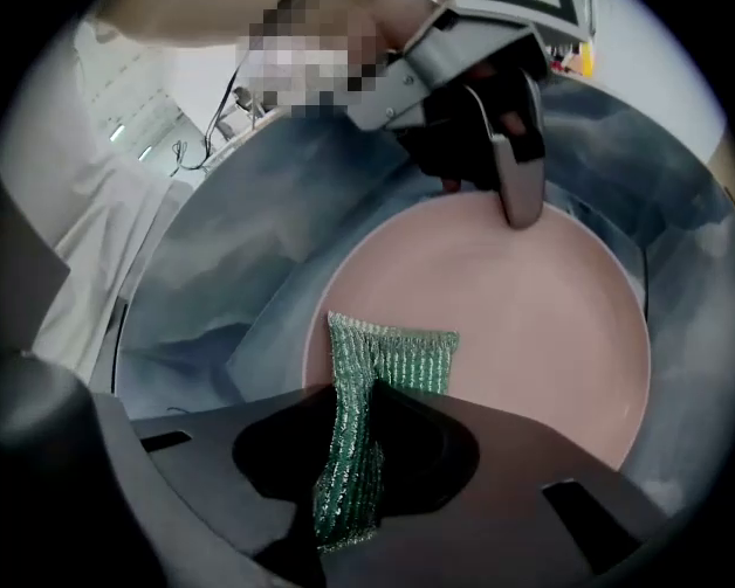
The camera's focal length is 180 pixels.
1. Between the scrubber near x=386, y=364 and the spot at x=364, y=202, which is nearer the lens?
the scrubber near x=386, y=364
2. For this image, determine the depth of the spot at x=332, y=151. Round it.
13 cm
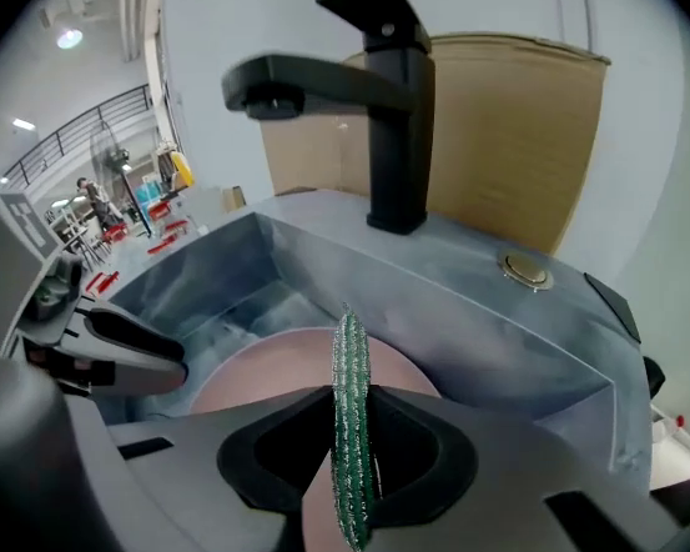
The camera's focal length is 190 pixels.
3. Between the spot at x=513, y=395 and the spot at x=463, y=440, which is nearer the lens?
the spot at x=463, y=440
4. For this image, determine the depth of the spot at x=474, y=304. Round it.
10 cm
